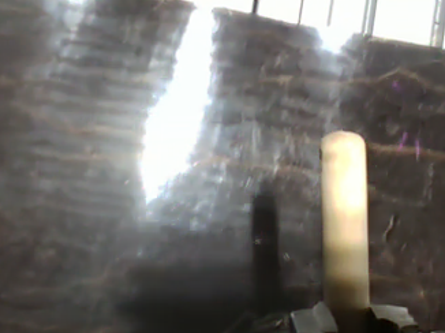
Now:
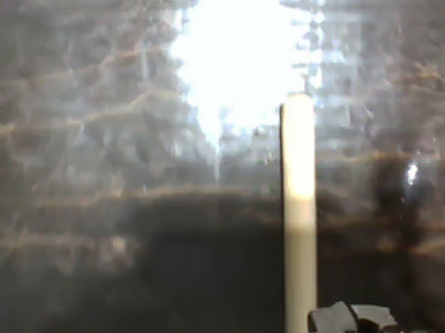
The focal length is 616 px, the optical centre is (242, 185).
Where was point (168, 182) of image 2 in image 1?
out of view
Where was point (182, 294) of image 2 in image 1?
out of view
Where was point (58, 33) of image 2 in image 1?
out of view
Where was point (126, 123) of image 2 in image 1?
out of view
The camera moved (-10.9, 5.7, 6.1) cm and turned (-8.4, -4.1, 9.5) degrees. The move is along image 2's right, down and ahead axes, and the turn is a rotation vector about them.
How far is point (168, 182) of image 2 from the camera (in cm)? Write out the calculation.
In image 1: out of view, so can't triangulate
Estimated depth ≈ 29.6 cm
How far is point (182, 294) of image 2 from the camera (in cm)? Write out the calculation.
In image 1: out of view, so can't triangulate
Estimated depth ≈ 30.2 cm
